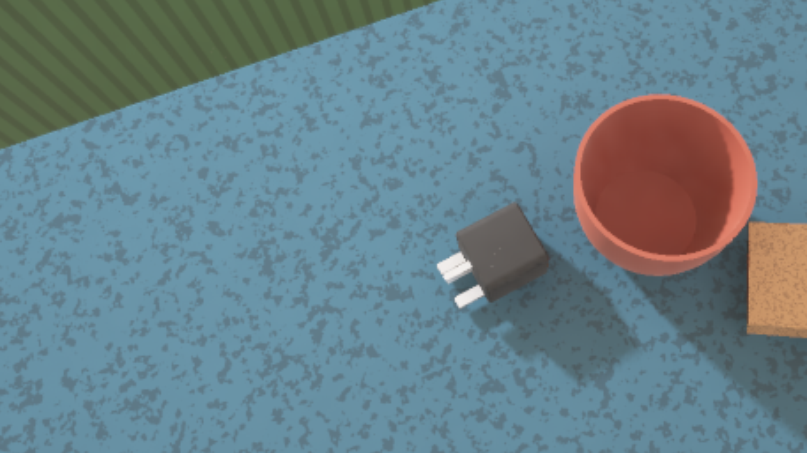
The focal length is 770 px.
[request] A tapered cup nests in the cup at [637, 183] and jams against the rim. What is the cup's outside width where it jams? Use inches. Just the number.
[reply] 3.4
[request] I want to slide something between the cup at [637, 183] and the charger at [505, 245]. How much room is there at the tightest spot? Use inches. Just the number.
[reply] 0.9
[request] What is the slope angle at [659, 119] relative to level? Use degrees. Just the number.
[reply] 85
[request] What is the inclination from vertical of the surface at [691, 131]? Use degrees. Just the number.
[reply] 6
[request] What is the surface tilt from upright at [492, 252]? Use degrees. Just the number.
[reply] 90
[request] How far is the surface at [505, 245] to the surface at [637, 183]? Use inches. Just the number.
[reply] 3.8
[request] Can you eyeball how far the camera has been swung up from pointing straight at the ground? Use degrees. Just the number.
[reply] 20
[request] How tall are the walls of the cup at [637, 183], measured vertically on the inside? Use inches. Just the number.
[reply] 2.6
